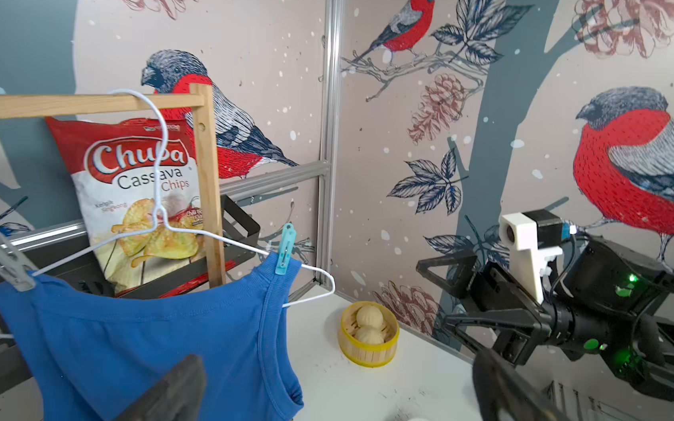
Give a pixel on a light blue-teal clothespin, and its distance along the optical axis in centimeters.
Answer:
(286,250), 30.8 centimeters

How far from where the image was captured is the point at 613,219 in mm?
554

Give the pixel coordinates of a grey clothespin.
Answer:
(7, 264)

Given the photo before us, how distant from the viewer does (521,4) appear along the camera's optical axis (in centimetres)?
54.1

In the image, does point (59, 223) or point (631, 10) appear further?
point (631, 10)

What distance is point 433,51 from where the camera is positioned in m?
0.647

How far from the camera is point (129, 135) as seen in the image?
40.6cm

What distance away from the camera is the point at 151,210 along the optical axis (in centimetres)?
40.4

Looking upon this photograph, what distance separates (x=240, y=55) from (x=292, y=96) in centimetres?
17.1

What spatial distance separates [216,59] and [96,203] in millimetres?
331

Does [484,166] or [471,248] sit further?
[471,248]

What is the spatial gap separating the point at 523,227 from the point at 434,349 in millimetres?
610

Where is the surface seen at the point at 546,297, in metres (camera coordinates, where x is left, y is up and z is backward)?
(-0.227, -0.088, -0.292)

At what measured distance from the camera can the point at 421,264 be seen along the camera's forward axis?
0.353 m

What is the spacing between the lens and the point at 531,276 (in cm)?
28.4

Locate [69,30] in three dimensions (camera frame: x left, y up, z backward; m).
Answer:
(0.363, 0.228, -0.360)

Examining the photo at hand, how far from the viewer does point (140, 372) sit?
295 millimetres

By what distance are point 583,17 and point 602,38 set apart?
50 millimetres

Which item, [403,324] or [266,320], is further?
[403,324]
